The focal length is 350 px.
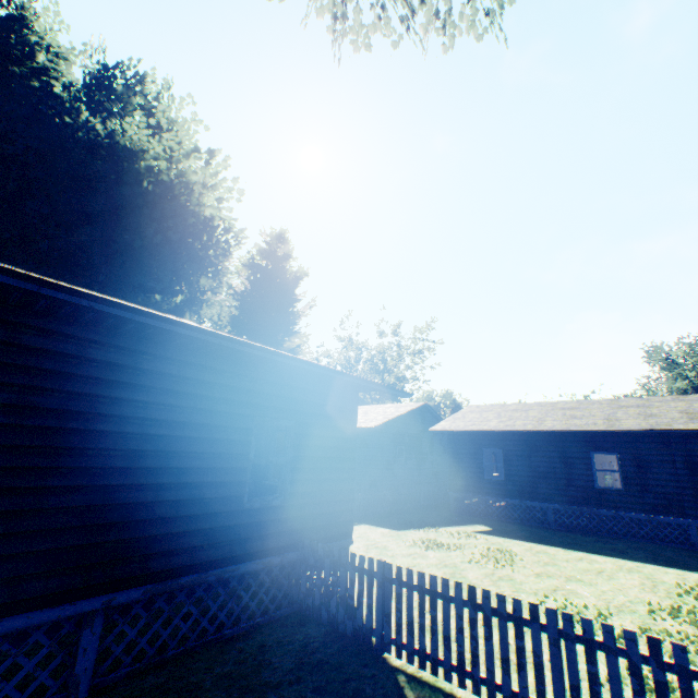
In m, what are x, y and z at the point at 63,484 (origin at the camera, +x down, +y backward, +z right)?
(1.69, -4.34, -3.55)

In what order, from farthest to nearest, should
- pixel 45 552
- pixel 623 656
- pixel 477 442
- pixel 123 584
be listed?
pixel 477 442 → pixel 123 584 → pixel 45 552 → pixel 623 656

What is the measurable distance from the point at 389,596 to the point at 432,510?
1613 cm

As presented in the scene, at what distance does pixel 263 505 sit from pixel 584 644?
4947mm

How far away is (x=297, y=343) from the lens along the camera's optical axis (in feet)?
65.6

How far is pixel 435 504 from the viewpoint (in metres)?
23.0

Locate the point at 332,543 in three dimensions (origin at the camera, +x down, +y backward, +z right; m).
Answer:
(4.22, -7.57, -0.37)

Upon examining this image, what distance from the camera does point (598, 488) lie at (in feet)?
52.0

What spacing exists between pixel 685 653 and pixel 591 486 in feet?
49.7

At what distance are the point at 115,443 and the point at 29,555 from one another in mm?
1415

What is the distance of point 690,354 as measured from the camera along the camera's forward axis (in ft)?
214

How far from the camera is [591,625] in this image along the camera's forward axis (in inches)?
156

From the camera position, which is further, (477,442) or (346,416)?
(477,442)

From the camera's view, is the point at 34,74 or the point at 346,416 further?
the point at 34,74

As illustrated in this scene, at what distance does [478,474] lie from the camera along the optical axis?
1931 cm

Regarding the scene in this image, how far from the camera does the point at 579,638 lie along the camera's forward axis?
13.2 ft

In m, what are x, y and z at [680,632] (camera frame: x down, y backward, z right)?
(5.32, -6.56, 6.22)

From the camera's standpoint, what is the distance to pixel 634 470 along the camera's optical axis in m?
15.2

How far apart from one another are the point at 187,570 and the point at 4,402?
11.1ft

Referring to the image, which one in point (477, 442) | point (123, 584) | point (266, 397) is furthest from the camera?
point (477, 442)

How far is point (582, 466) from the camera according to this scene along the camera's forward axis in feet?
53.9

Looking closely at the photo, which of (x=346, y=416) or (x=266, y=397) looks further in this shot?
(x=346, y=416)

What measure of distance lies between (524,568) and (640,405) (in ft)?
43.3
